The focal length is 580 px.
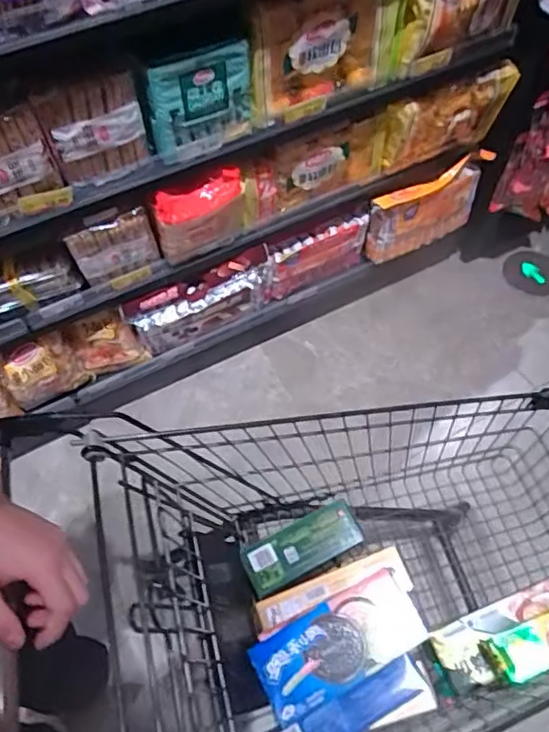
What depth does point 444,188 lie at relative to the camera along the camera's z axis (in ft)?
4.657

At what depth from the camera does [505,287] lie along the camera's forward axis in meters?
1.613

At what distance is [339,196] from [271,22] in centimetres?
48.0

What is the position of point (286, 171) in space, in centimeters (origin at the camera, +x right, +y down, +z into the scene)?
(2.4, -40.9, 119.3)

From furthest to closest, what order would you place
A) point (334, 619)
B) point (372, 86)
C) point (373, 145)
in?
1. point (373, 145)
2. point (372, 86)
3. point (334, 619)

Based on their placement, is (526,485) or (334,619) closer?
(334,619)

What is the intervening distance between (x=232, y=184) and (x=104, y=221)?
0.258 metres

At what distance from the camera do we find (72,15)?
2.526 feet

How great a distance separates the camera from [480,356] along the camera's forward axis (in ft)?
4.879

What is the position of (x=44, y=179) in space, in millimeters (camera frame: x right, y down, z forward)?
(-389, -317, 953)

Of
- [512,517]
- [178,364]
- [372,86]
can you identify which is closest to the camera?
[512,517]

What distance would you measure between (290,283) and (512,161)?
0.616 metres

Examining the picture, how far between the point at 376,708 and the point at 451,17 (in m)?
1.142

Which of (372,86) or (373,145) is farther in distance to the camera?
(373,145)

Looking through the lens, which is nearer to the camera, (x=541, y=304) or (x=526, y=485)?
(x=526, y=485)

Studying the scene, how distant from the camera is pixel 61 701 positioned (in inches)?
44.19

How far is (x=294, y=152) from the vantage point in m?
1.159

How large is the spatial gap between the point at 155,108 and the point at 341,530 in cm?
74.3

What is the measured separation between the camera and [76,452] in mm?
1476

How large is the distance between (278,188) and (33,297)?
55.7 cm

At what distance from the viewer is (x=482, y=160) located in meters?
1.415

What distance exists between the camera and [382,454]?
88.7 cm

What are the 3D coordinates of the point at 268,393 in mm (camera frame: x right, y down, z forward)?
(-16, 72, 1525)
